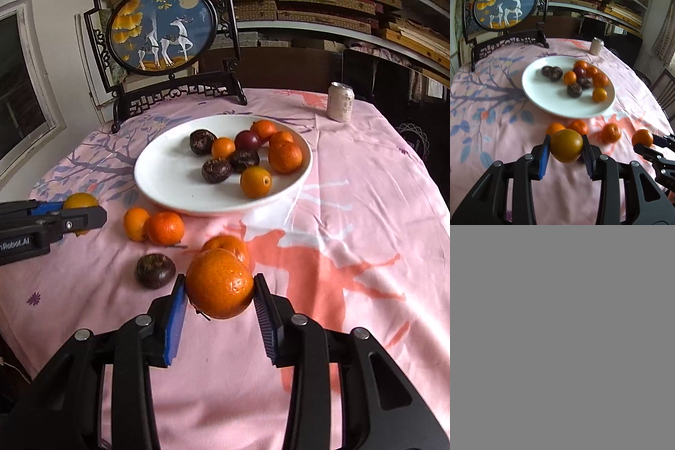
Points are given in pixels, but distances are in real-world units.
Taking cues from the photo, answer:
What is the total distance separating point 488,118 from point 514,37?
42.0cm

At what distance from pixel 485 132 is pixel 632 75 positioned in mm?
593

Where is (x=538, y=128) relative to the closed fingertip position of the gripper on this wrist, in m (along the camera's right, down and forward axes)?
(-0.052, 0.002, 0.077)

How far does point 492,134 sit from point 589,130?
207 mm

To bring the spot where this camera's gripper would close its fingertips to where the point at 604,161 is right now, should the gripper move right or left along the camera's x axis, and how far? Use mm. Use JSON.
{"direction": "right", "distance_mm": 28}

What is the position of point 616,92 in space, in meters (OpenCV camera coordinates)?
(0.176, -0.064, 0.309)

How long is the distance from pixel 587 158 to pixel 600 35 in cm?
278.3

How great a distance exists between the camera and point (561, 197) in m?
0.14

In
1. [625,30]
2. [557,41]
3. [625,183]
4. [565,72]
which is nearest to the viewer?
[625,183]

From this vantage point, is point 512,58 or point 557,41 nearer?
point 512,58

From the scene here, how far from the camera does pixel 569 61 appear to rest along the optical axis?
342 mm

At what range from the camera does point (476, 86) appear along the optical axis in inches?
10.11

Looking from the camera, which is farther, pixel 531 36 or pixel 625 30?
pixel 625 30

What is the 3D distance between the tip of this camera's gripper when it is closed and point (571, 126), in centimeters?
6.3

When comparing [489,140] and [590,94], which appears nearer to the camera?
[489,140]

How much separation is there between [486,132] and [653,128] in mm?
449

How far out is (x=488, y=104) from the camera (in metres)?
0.22

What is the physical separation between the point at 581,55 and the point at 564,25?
2.644 feet

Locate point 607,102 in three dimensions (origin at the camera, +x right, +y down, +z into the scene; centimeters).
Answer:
(11.3, -2.6, 25.2)

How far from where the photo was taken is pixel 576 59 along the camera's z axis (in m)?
0.34

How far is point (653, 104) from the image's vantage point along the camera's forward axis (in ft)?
1.00

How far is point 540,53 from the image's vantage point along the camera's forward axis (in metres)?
0.40

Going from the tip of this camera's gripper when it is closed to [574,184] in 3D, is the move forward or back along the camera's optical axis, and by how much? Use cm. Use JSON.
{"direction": "forward", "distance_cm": 2.2}

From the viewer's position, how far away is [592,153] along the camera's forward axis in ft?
0.27

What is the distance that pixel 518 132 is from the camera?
0.645ft

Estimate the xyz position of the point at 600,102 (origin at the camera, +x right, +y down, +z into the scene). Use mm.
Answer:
(99, -26, 263)

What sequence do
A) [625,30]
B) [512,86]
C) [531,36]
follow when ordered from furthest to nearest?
[625,30], [531,36], [512,86]
